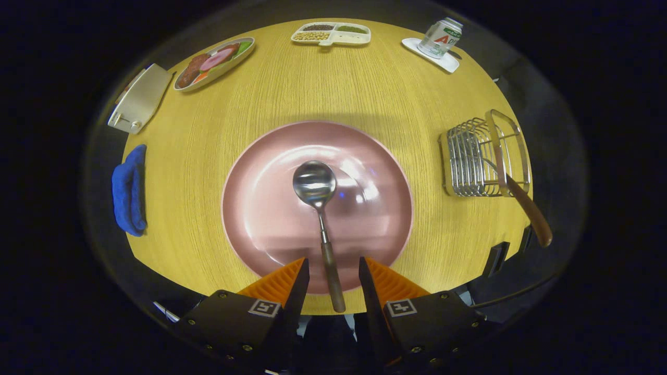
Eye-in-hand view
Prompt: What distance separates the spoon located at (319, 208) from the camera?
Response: 17 cm

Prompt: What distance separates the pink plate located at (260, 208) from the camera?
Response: 17 cm

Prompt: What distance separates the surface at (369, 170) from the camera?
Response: 17 cm

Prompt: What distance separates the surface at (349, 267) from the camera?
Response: 17 cm

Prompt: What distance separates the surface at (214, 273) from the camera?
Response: 17 cm

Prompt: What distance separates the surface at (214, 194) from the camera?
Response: 18 cm

